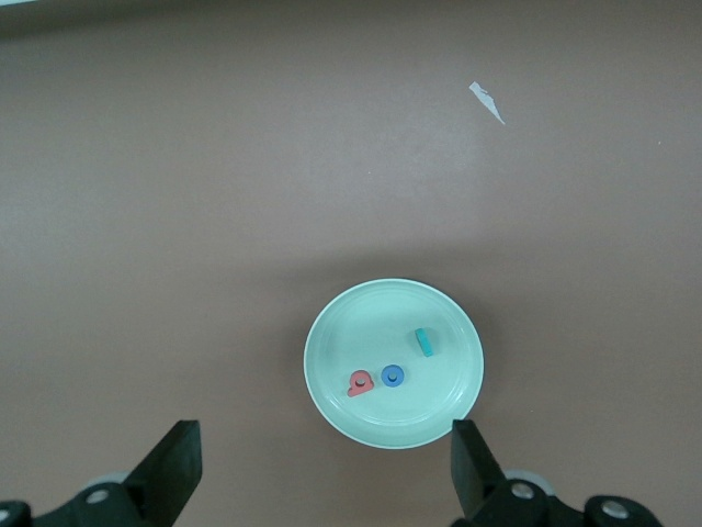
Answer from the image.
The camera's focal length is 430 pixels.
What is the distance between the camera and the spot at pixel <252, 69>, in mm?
Approx. 457 mm
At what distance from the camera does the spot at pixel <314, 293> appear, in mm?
Approx. 490 mm
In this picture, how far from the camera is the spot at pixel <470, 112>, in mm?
Approx. 446 mm
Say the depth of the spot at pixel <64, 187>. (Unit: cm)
Approx. 49.4 cm
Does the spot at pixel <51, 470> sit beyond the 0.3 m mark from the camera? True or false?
True
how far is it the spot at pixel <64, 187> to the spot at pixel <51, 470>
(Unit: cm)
Approx. 37.2 cm
